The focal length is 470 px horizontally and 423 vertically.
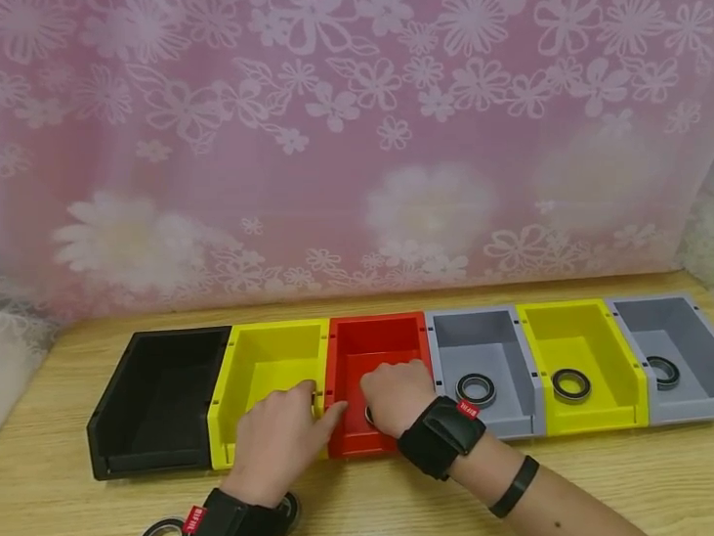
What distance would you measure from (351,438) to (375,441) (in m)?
0.03

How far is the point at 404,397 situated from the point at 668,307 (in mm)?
433

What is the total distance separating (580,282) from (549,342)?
0.18 metres

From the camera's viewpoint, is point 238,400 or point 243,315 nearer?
point 238,400

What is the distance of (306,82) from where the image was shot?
0.50m

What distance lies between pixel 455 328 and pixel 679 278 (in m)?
0.42

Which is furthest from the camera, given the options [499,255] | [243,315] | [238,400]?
[243,315]

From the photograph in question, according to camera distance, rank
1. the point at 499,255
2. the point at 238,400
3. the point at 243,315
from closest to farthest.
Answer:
1. the point at 238,400
2. the point at 499,255
3. the point at 243,315

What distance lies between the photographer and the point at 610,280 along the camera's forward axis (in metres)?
0.74

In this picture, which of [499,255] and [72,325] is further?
[72,325]

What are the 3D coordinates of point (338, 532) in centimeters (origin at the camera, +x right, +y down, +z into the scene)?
(-1.8, 30.2, 49.3)

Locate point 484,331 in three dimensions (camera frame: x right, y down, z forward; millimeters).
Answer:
(172, 95, 617)

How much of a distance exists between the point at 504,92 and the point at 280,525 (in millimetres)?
503

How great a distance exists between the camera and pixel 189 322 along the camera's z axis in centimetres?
76.5

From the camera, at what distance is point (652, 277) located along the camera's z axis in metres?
0.73

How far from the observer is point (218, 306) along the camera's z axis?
777mm

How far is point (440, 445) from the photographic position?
1.334 feet

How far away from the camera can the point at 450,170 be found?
56.3 cm

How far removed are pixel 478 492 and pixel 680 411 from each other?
29.4 cm

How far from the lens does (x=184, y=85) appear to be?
1.673 feet

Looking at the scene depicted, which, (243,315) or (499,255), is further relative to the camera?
(243,315)

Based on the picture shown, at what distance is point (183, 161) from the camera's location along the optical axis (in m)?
0.58

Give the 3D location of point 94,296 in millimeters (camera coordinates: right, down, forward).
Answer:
(-367, 45, 742)
